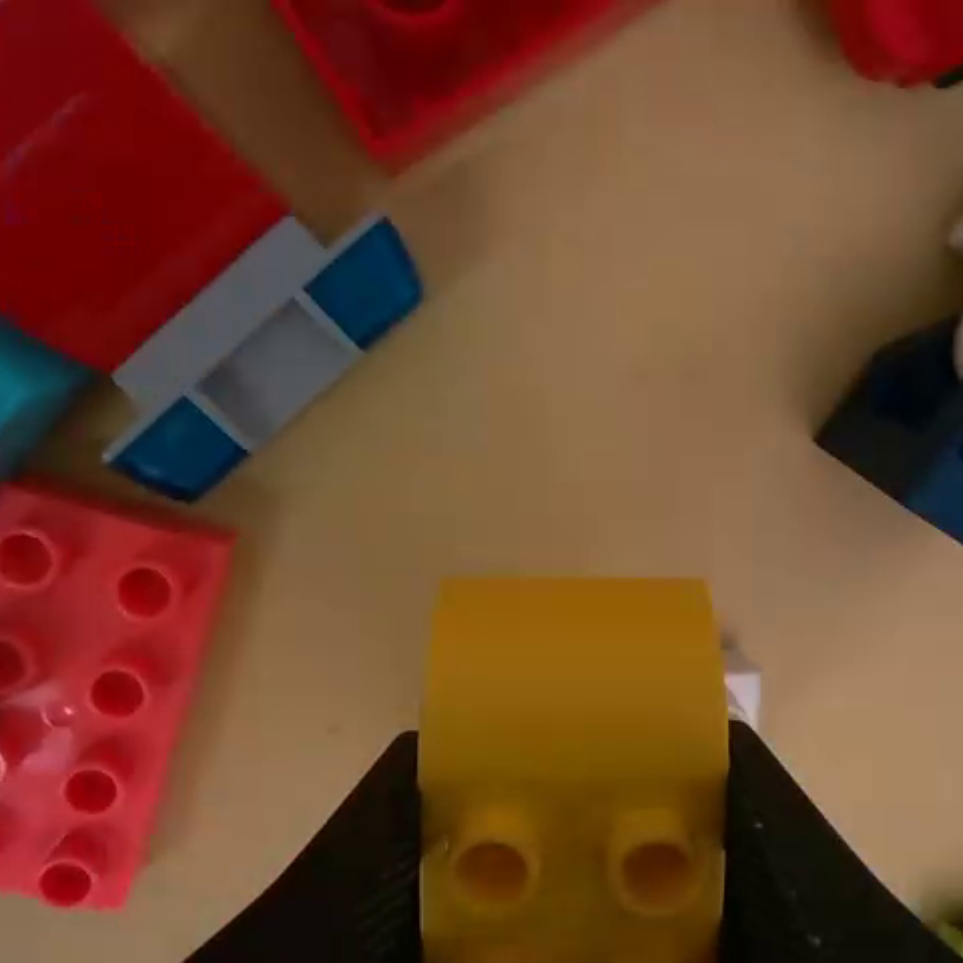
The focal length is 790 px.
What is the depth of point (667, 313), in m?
0.128
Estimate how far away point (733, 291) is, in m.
0.129
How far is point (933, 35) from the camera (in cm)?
10.6
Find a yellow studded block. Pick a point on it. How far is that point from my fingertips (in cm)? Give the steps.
Where the fingertips would meet: pixel (572, 773), depth ≈ 9.5 cm
Yellow studded block: pixel (576, 757), depth ≈ 8.1 cm
Ahead = object depth − fingertip depth = 8.1 − 9.5 = -1.4 cm
Right of the fingertips ≈ 0.0 cm
Down from the fingertips ≈ -0.7 cm
Total distance = √(ahead² + right² + down²) = √((-1.4)² + 0.0² + (-0.7)²) = 1.6 cm
